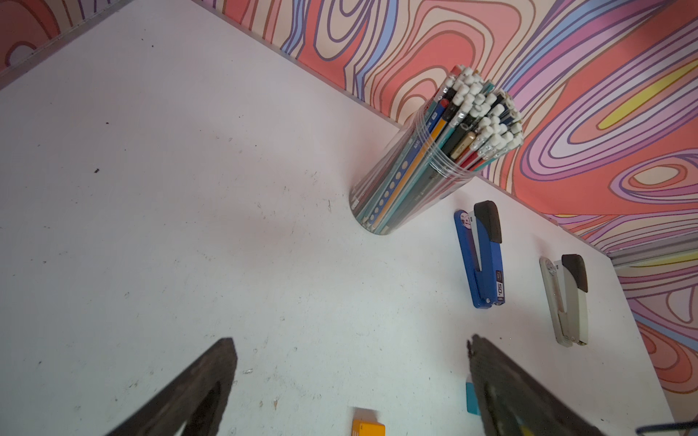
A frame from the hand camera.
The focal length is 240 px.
Question: Would you say the pencil cup is left or right of the gripper?
Answer: Going by the photo, right.

Question: Distance the end effector must still advance to come level with the pencil cup?
Answer: Estimated 16.6 cm.

